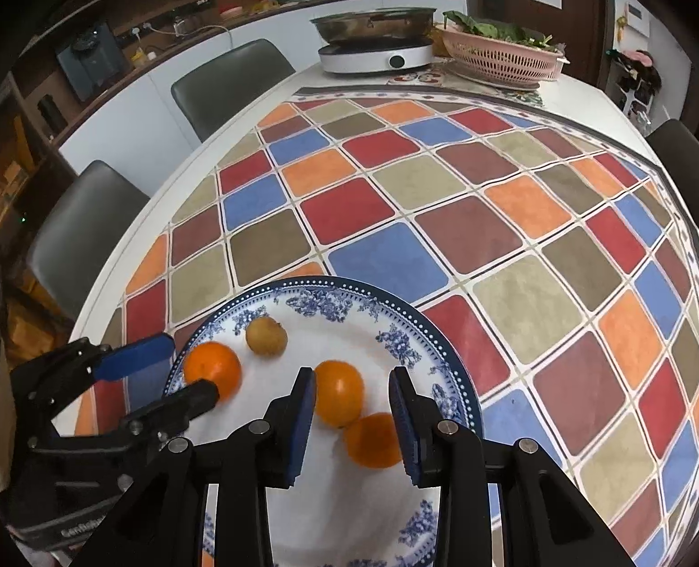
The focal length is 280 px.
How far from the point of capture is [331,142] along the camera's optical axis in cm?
30.6

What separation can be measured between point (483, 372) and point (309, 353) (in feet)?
0.359

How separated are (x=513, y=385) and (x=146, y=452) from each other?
0.635 feet

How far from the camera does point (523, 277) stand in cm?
17.3

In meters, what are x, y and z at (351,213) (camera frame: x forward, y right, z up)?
(0.234, 0.002, 0.061)

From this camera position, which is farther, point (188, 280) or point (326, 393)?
point (188, 280)

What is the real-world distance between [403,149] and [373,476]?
0.976 feet

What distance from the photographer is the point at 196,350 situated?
154 millimetres

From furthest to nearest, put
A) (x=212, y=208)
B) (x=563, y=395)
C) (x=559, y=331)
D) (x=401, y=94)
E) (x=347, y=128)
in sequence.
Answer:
1. (x=401, y=94)
2. (x=347, y=128)
3. (x=212, y=208)
4. (x=559, y=331)
5. (x=563, y=395)

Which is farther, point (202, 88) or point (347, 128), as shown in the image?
point (202, 88)

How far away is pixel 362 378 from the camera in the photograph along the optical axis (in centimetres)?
15.6

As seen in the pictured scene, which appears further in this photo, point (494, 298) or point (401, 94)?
point (401, 94)

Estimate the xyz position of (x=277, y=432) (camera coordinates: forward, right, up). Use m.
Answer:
(0.075, -0.022, -0.046)

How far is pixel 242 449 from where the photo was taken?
0.064 metres

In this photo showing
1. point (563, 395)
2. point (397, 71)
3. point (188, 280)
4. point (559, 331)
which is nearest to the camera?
point (563, 395)

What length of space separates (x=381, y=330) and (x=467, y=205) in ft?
0.448

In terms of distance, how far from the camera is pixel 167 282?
242mm

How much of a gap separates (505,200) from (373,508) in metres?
0.256

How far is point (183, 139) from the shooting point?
77.4 centimetres

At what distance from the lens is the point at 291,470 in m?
0.063

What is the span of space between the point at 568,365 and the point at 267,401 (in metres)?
0.200

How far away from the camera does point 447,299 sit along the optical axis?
6.96 inches

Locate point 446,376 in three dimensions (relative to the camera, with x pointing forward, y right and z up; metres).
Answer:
(0.140, 0.054, -0.050)
